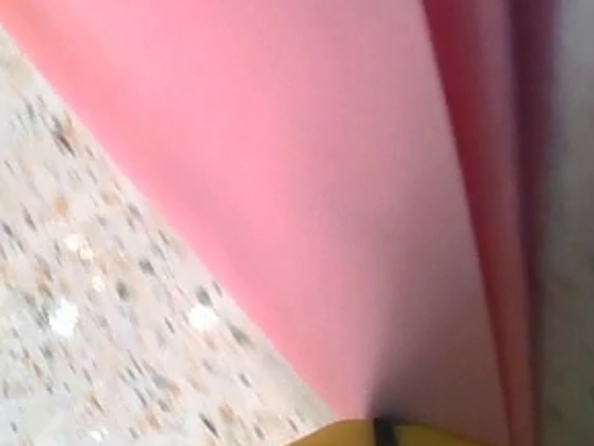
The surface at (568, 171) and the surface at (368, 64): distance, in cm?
Estimated: 2.0 cm.
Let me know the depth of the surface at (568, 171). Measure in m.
I'd say 0.065 m.
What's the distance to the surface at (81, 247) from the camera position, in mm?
Around 116 mm.
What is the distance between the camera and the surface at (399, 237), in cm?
About 7.8 cm.
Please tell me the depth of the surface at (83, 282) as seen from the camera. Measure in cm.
Looks like 12.0 cm.
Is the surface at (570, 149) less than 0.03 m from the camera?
no
